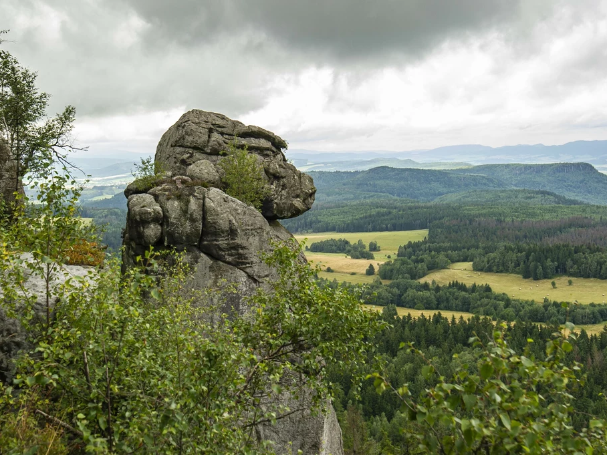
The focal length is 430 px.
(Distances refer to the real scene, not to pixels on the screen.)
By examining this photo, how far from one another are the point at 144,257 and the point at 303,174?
16.9 m

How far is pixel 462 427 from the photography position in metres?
5.73

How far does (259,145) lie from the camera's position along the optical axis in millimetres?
36916

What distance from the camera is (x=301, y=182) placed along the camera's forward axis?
36531mm

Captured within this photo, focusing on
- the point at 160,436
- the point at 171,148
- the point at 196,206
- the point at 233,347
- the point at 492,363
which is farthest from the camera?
the point at 171,148

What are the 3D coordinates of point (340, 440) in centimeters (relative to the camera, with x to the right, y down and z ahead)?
(238, 1376, 2779)

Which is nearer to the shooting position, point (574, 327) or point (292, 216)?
point (574, 327)

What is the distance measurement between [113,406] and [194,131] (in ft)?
92.1

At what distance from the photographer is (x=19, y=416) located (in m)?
9.79

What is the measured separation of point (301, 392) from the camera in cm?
2210

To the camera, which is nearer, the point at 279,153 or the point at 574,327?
the point at 574,327

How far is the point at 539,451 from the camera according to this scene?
221 inches

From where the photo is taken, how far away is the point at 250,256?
27657 millimetres

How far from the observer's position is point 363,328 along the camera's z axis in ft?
42.2

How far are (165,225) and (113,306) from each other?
18144 mm

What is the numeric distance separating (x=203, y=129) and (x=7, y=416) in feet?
91.7

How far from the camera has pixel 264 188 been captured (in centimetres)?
3258

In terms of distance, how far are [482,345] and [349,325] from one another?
5286 millimetres

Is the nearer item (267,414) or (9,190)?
(267,414)

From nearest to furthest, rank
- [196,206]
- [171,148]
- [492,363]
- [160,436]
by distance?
[492,363] → [160,436] → [196,206] → [171,148]

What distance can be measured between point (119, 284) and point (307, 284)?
18.3 ft

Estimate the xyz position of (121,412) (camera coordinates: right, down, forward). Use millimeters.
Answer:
(-3965, 4025, 9296)

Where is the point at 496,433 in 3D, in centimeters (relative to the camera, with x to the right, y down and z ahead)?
(274, 293, 615)
